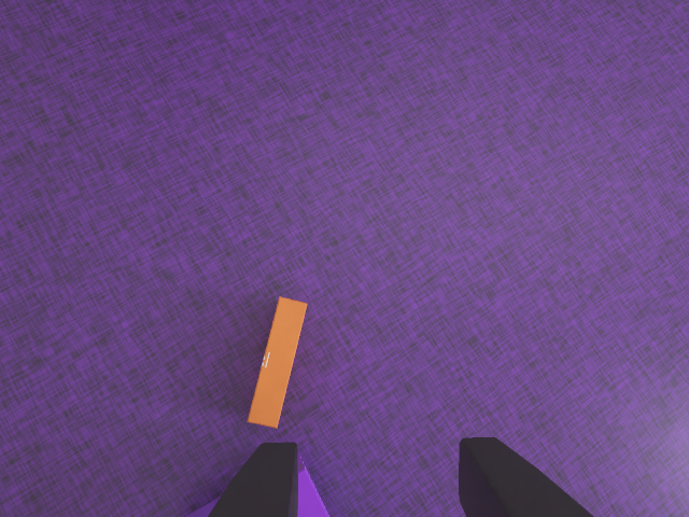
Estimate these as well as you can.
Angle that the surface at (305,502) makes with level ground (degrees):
0
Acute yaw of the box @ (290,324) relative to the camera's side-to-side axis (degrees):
77
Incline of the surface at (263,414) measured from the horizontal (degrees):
0
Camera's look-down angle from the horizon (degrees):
76
